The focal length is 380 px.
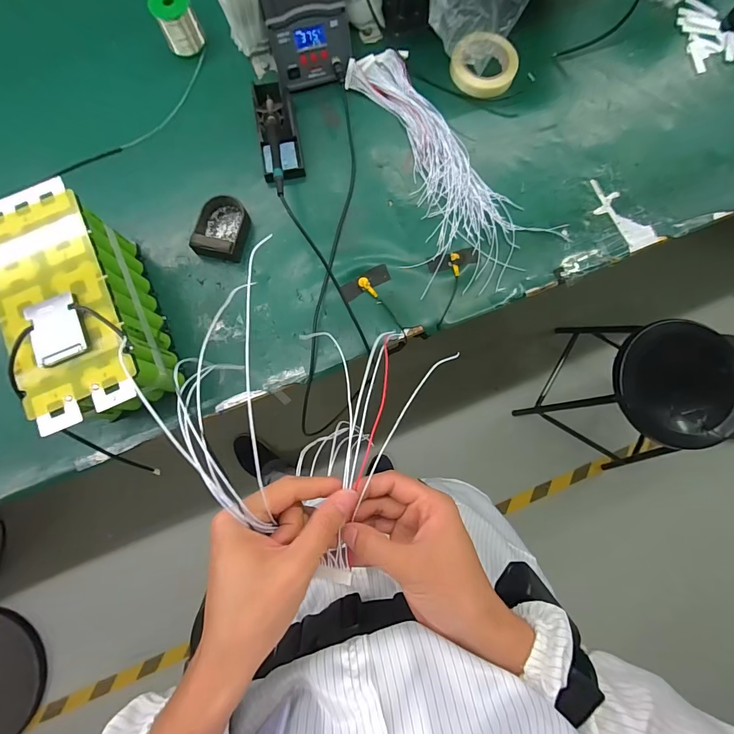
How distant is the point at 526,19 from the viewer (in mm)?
749

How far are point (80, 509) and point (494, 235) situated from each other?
1484 mm

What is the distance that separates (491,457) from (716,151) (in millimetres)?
991

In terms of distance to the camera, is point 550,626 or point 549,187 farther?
point 549,187

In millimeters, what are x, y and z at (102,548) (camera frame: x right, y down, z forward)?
(-880, 605, 1270)

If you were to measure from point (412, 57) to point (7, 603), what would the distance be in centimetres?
181.2

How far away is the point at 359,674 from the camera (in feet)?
0.796

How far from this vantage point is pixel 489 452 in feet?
4.436

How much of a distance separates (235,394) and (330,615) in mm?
370

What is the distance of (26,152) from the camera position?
71.9 cm

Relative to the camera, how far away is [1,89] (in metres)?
0.697

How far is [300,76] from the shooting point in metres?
0.664

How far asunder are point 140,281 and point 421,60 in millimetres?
630

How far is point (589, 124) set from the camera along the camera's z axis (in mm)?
685

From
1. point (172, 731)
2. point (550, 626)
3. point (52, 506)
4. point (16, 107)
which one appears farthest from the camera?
point (52, 506)

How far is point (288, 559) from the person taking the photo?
0.762 feet

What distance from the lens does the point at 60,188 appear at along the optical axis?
1.651ft

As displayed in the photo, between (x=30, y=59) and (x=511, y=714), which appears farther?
(x=30, y=59)

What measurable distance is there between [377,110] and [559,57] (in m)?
0.374

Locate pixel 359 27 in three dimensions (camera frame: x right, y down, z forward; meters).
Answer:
(-0.014, -0.617, 0.693)

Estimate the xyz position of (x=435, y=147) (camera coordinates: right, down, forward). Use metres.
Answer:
(0.116, -0.372, 0.648)

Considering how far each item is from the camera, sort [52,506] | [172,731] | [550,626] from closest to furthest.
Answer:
[172,731] → [550,626] → [52,506]

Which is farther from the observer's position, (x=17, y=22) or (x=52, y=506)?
(x=52, y=506)
